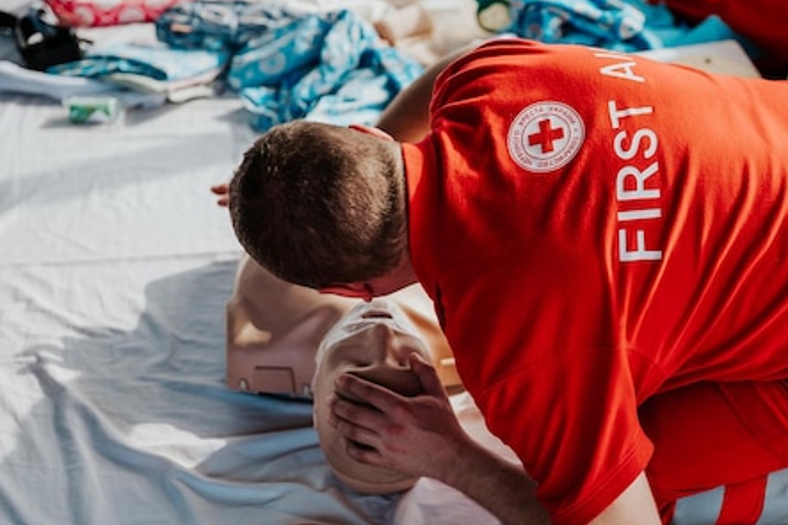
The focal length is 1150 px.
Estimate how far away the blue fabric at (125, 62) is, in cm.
257.8
